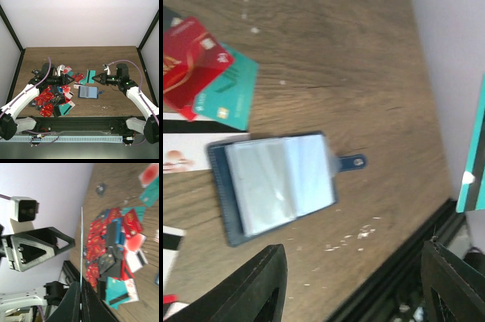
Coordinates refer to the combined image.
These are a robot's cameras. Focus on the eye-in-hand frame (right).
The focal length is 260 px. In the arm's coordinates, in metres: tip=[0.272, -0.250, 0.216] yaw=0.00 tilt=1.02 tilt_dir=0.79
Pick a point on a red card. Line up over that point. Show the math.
Red card: pixel (182, 63)
Going straight down, the gripper lands at: (178, 237)
Gap right in the picture: about -0.017 m
Gap up in the picture: about 0.159 m
Picture right, in the arm's axes = (cos(yaw), sin(yaw)) = (cos(0.00), sin(0.00)) = (1.000, 0.000)
Picture up, in the arm's axes = (-sin(yaw), cos(yaw)) = (0.000, 1.000)
Move = gap right * picture right + gap up * picture up = -0.017 * (1.000, 0.000) + 0.159 * (0.000, 1.000) = (-0.017, 0.159) m
Goal = tip + move = (0.272, -0.250) + (-0.017, 0.159) = (0.255, -0.091) m
Distance to move = sqrt((-0.017)^2 + 0.159^2) = 0.160 m
Already lined up (within 0.02 m)? 0.160 >= 0.02, so no
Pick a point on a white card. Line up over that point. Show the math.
White card: pixel (182, 143)
Going straight down, the gripper lands at: (178, 237)
Gap right in the picture: about -0.007 m
Gap up in the picture: about 0.084 m
Picture right, in the arm's axes = (cos(yaw), sin(yaw)) = (cos(0.00), sin(0.00)) = (1.000, 0.000)
Picture up, in the arm's axes = (-sin(yaw), cos(yaw)) = (0.000, 1.000)
Move = gap right * picture right + gap up * picture up = -0.007 * (1.000, 0.000) + 0.084 * (0.000, 1.000) = (-0.007, 0.084) m
Goal = tip + move = (0.272, -0.250) + (-0.007, 0.084) = (0.265, -0.166) m
Distance to move = sqrt((-0.007)^2 + 0.084^2) = 0.084 m
Already lined up (within 0.02 m)? 0.084 >= 0.02, so no
